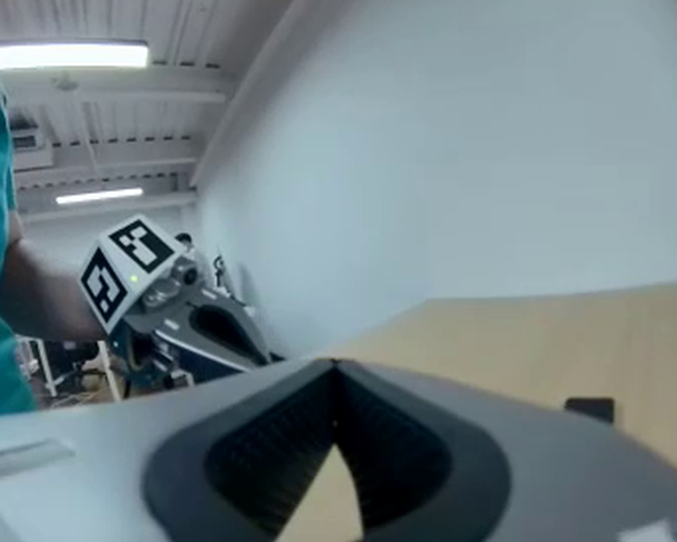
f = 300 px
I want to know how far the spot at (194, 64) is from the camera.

2.19m.

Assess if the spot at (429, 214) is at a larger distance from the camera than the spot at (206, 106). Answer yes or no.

No.

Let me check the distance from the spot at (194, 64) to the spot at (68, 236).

3.80m.

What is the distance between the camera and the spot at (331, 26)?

1.30m.

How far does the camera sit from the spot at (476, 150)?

0.94m.

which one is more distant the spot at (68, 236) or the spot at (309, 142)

The spot at (68, 236).

